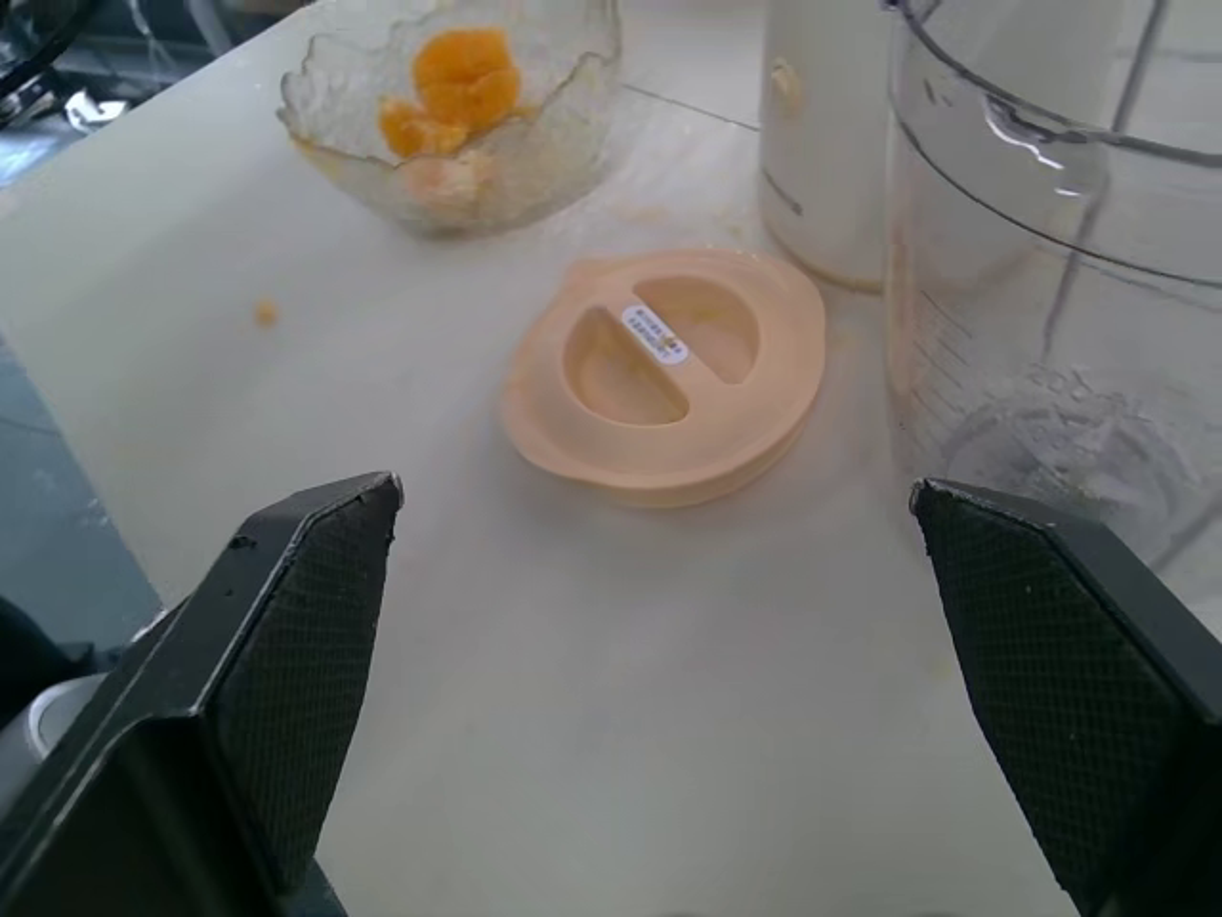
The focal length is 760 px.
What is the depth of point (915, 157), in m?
0.135
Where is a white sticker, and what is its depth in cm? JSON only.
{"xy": [638, 319], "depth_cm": 30.3}
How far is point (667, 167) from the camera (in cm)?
40.6
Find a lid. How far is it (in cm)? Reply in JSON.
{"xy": [663, 381], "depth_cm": 29.0}
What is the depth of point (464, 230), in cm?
40.3
